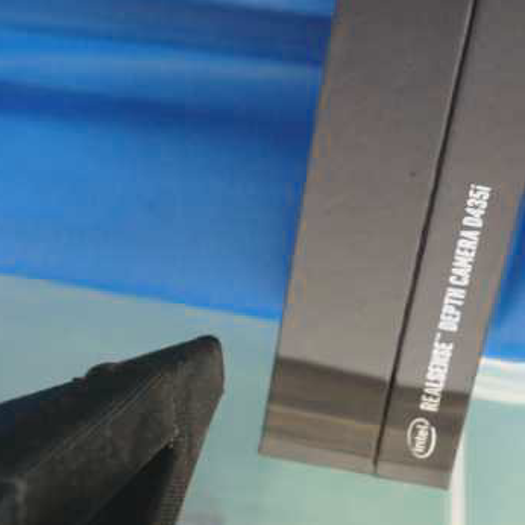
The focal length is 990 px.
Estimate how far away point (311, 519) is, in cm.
27.0
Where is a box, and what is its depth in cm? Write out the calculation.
Location: (413, 198)
Opposite edges: (307, 176), (517, 215)
Size in the image = √((517 − 307)² + (215 − 176)²) = 214 px
Real size ≈ 5.1 cm
Distance from the camera = focal length × real size ÷ size in the image = 990 × 5.1 ÷ 214 = 23.6 cm
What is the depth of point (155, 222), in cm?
33.0
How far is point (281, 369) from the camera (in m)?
0.252
